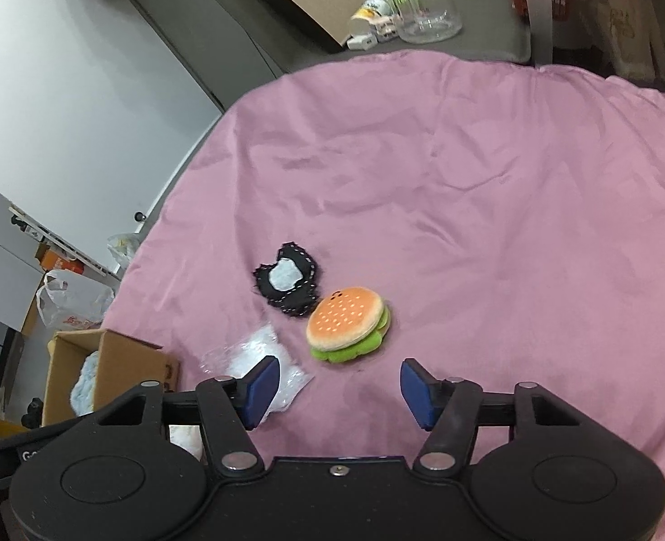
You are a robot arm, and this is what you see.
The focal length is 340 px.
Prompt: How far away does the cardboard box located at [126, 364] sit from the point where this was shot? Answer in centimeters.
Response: ~25.7 centimeters.

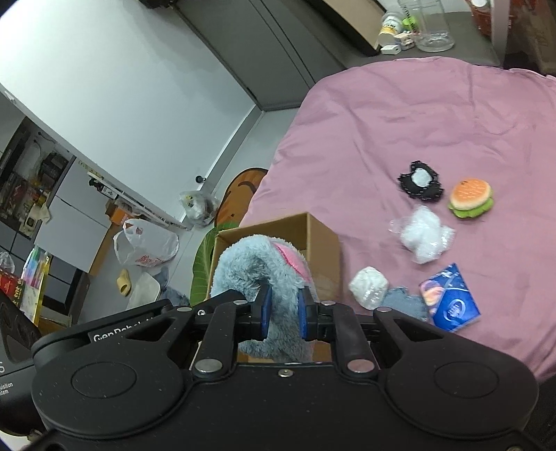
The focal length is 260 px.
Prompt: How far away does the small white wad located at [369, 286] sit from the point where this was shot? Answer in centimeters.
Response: ~28.8 centimeters.

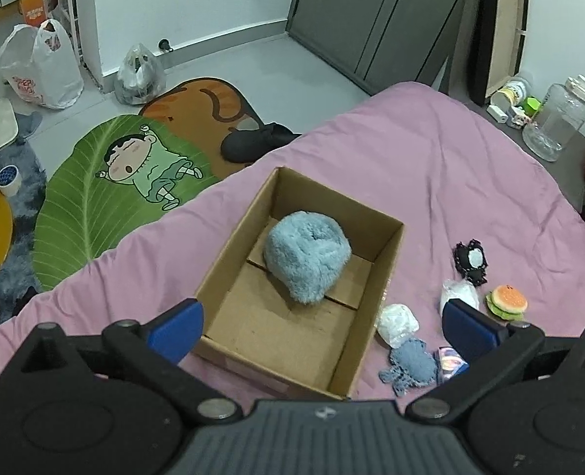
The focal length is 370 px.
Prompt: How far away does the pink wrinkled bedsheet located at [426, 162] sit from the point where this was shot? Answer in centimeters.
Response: ~56.2 centimeters.

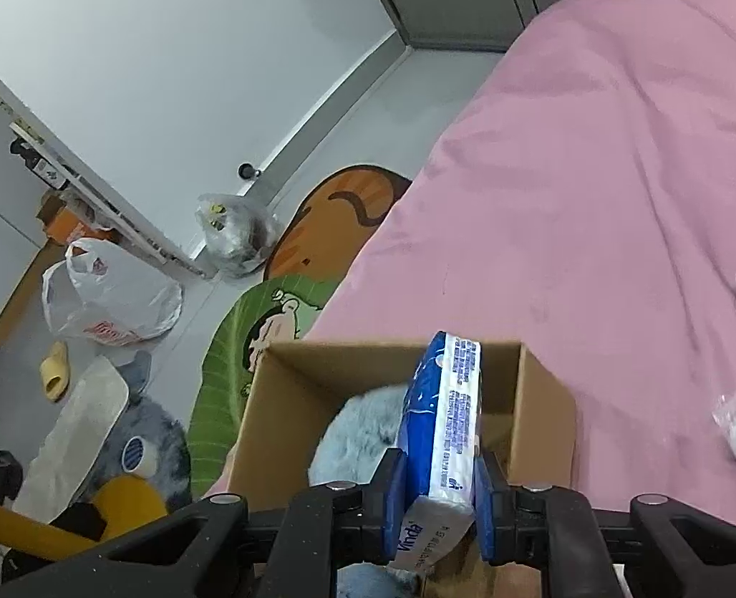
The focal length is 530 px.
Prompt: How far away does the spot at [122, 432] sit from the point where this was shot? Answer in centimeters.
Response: ~120.8 centimeters.

